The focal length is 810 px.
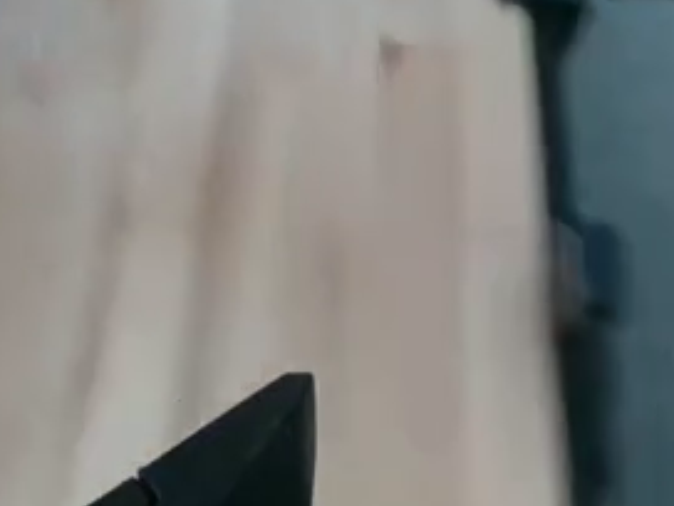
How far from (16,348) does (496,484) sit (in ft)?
0.80

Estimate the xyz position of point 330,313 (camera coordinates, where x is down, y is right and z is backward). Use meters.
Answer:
(0.031, -0.002, -0.417)

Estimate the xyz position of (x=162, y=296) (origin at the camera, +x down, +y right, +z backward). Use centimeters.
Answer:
(2.2, -8.8, -42.3)

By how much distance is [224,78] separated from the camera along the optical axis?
487 mm

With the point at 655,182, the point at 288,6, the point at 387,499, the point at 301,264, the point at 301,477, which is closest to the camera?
the point at 301,477

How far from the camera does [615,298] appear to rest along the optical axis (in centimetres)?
36.3

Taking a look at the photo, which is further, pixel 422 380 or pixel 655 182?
pixel 655 182

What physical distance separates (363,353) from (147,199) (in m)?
0.15

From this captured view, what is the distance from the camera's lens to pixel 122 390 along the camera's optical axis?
1.315 ft

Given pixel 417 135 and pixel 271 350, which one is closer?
pixel 271 350

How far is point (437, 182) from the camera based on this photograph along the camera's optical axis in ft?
1.49

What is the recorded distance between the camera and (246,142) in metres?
0.47

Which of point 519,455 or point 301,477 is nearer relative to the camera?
point 301,477

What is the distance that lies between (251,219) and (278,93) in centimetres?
8.7

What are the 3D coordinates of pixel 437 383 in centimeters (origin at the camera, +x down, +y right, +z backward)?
(6.5, 5.1, -39.9)

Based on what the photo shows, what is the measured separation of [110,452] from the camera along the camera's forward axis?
0.39m

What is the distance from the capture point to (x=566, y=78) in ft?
1.63

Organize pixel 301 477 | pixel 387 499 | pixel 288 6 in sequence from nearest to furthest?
pixel 301 477 < pixel 387 499 < pixel 288 6

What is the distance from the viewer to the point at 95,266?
0.43 m

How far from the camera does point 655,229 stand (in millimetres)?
1401

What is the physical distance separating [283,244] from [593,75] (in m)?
1.29

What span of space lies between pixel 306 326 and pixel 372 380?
0.147ft

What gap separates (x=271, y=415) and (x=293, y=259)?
342 mm
